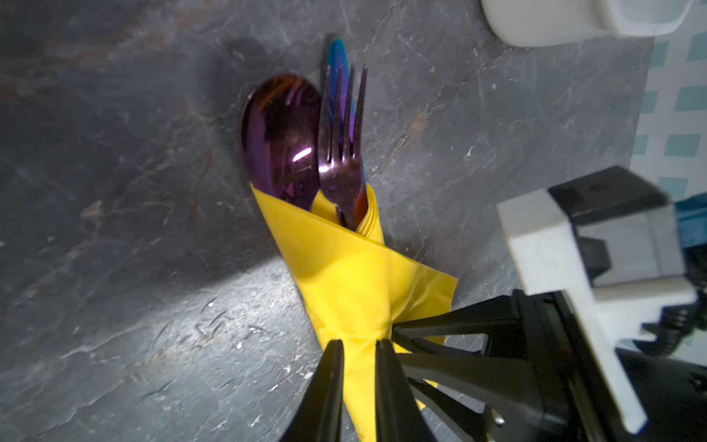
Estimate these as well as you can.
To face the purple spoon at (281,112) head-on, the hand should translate 0.030 metres to the left and 0.077 metres up.
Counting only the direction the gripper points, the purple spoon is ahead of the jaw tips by 0.046 metres.
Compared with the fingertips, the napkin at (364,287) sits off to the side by 0.005 metres to the right.
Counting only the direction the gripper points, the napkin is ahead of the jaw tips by 0.045 metres.
